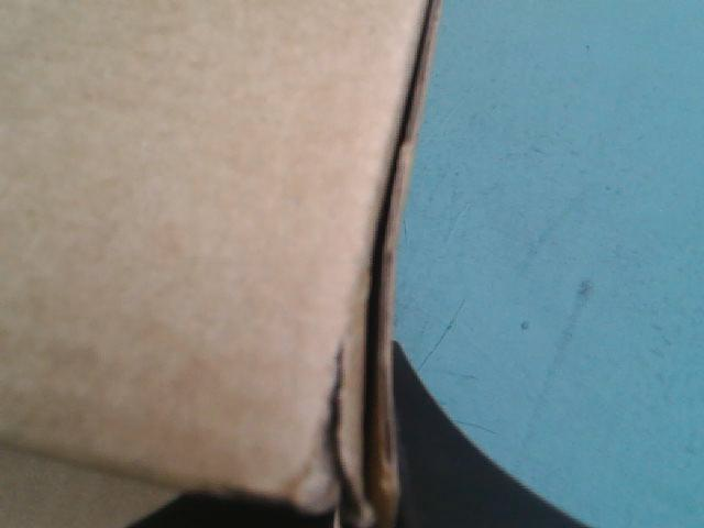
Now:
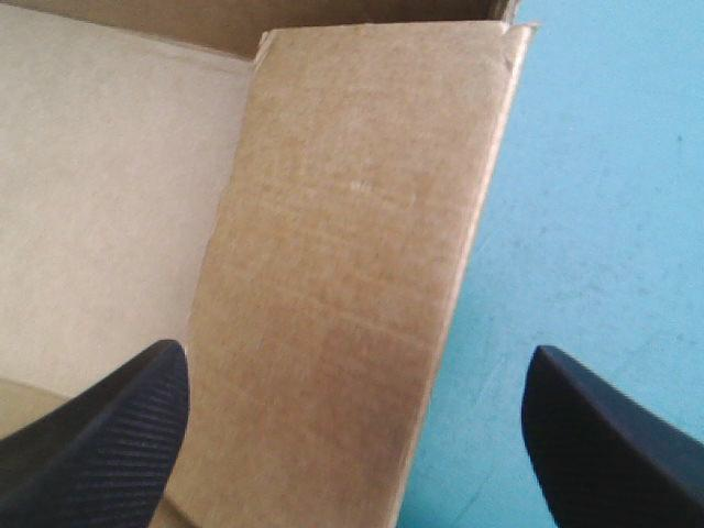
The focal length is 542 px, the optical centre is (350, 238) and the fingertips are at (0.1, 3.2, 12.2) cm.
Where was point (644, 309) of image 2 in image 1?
[576, 166]
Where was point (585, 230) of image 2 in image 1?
[525, 107]
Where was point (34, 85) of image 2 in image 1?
out of view
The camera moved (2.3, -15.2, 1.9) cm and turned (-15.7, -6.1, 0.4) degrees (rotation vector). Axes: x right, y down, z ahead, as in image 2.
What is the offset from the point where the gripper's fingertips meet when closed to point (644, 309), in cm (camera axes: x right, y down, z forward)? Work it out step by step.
In image 1: (576, 166)
Lens distortion: small
With the camera's turn undone = (576, 166) rotated by (15.7, 6.1, -0.4) degrees = (669, -6)
Parallax in y = -6 − 309 = -315 px
Pixels from centre = -6 − 238 = -244 px
Depth = (focal length × move down − pixels from centre × move ahead) / parallax = (542 × (-15.2) − (-244) × 1.9) / (-315) = (-8238.4 − (-463.6)) / (-315) = -7774.8 / (-315) = 24.7 cm
Right of the camera ≈ 13.2 cm
Down from the camera ≈ 3.2 cm
From the fingertips = (right, down, depth) − fingertips = (13.2, 3.2, 24.7) − (0.1, 3.2, 12.2) = (13.1, 0.0, 12.5) cm
Between the fingers? no
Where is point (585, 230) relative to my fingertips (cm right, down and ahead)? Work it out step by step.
In image 1: (525, 107)
Lens distortion: small
With the camera's turn undone = (525, 107) rotated by (15.7, 6.1, -0.4) degrees = (615, -78)
Parallax in y = -78 − 230 = -308 px
Pixels from centre = -78 − 238 = -316 px
Depth = (focal length × move down − pixels from centre × move ahead) / parallax = (542 × (-15.2) − (-316) × 1.9) / (-308) = (-8238.4 − (-600.4)) / (-308) = -7638 / (-308) = 24.8 cm
Right of the camera = (x − centre x) × depth / focal length = (585 − 350) × 24.8 / 542 = 10.8 cm
Down from the camera = (y − centre y) × depth / focal length = (230 − 238) × 24.8 / 542 = -0.4 cm
From the fingertips = (right, down, depth) − fingertips = (10.8, -0.4, 24.8) − (0.1, 3.2, 12.2) = (10.7, -3.6, 12.6) cm
Between the fingers? no
